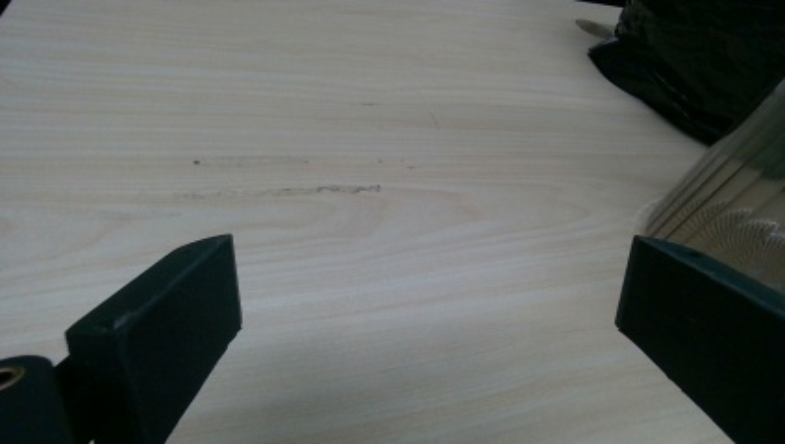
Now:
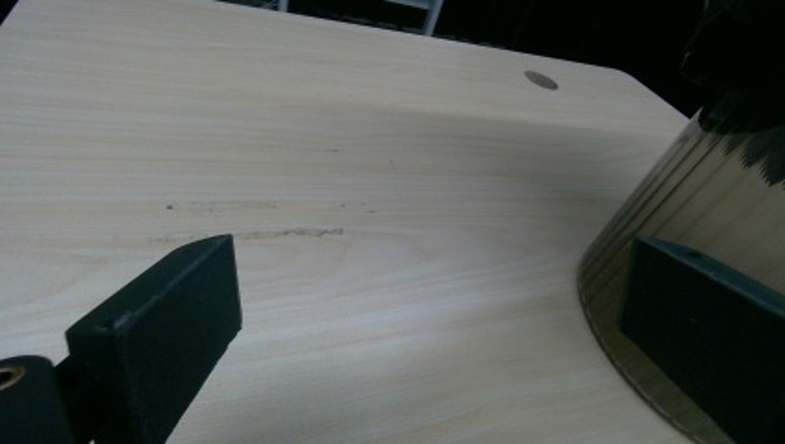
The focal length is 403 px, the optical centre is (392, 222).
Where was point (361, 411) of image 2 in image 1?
[404, 381]
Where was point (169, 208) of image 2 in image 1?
[196, 163]
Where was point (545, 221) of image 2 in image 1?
[604, 179]
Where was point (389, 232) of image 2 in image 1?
[431, 189]
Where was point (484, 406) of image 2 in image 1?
[540, 379]
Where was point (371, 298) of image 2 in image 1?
[412, 260]
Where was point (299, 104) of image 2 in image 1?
[331, 56]
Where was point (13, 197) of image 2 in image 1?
[40, 151]
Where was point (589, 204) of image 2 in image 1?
[654, 161]
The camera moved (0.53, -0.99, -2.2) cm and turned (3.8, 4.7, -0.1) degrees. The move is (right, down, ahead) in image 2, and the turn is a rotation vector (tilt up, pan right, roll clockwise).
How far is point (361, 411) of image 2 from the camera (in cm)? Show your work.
Same point in image 1: (404, 381)
Lens distortion: small
Corrected for the turn = (404, 381) rotated by (-3.8, -4.7, 0.1) degrees = (370, 413)
Parallax in x = 370 - 361 = 9 px, too small to triangulate
Estimated depth ≈ 18.1 cm
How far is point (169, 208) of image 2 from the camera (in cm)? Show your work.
Same point in image 1: (196, 163)
Lens distortion: small
Corrected for the turn = (196, 163) rotated by (-3.8, -4.7, 0.1) degrees = (155, 188)
Parallax in y = 188 - 208 = -20 px
Pixels from centre = 188 - 222 = -34 px
Depth = (focal length × move down - pixels from centre × move ahead) / parallax = (403 × (-0.99) - (-34) × (-2.2)) / (-20) = (-398.97 - 74.8) / (-20) = -473.77 / (-20) = 23.7 cm
